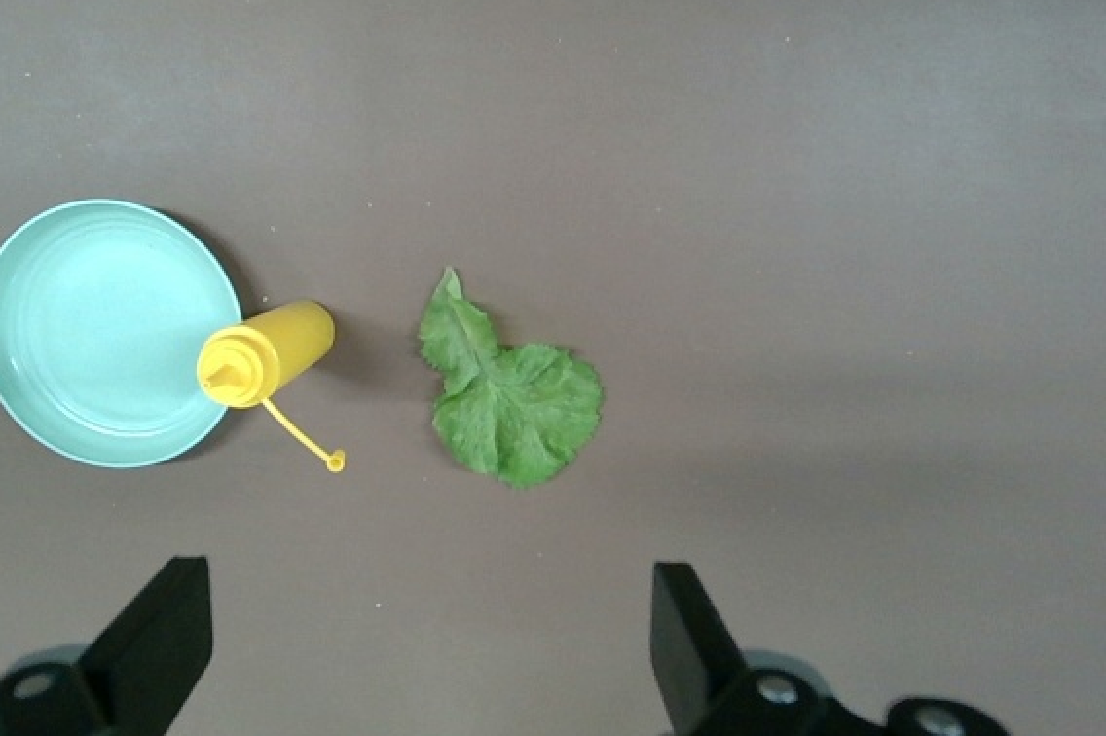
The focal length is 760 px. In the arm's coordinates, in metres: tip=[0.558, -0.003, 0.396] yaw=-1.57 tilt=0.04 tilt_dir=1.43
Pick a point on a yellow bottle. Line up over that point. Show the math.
Yellow bottle: pixel (252, 359)
Spot straight below the gripper: (490, 328)
Gap right in the picture ≈ -0.127 m
Gap up in the picture ≈ 0.004 m
Picture right, in the arm's axes = (cos(yaw), sin(yaw)) = (cos(-1.57), sin(-1.57)) = (0.001, -1.000)
Picture up, in the arm's axes = (-sin(yaw), cos(yaw)) = (1.000, 0.001)
Move = gap right × picture right + gap up × picture up = -0.127 × (0.001, -1.000) + 0.004 × (1.000, 0.001) = (0.004, 0.127) m
Goal = tip + move = (0.558, -0.003) + (0.004, 0.127) = (0.562, 0.124) m
Length of the move = √(0.004² + 0.127²) = 0.127 m
Lined up already (within 0.02 m)? 0.127 ≥ 0.02, so no
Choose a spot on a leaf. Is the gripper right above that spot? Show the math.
Leaf: pixel (515, 417)
Spot straight below the gripper: (490, 328)
Gap right in the picture ≈ 0.017 m
Gap up in the picture ≈ -0.067 m
Picture right, in the arm's axes = (cos(yaw), sin(yaw)) = (cos(-1.57), sin(-1.57)) = (0.001, -1.000)
Picture up, in the arm's axes = (-sin(yaw), cos(yaw)) = (1.000, 0.001)
Move = gap right × picture right + gap up × picture up = 0.017 × (0.001, -1.000) + (-0.067) × (1.000, 0.001) = (-0.067, -0.017) m
Goal = tip + move = (0.558, -0.003) + (-0.067, -0.017) = (0.491, -0.020) m
Length of the move = √((-0.067)² + (-0.017)²) = 0.069 m
Lined up (within 0.02 m)? 0.069 ≥ 0.02, so no
